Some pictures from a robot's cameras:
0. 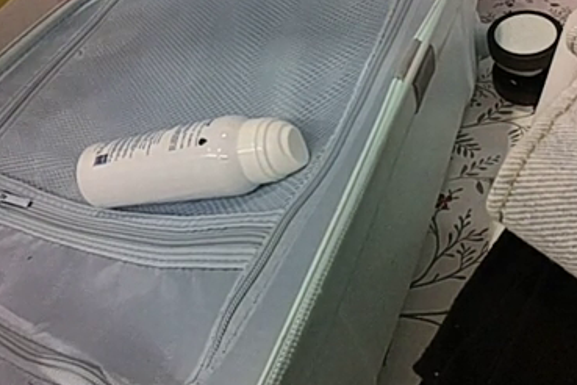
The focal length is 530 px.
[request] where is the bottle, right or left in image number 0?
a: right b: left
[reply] b
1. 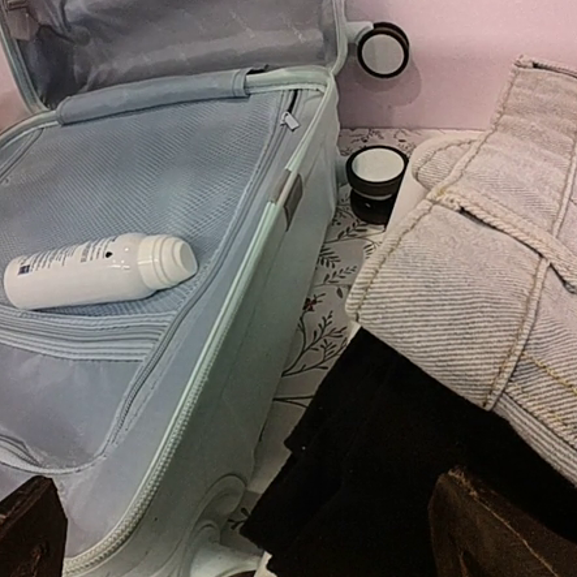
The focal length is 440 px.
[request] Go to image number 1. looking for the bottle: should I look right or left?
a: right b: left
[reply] b
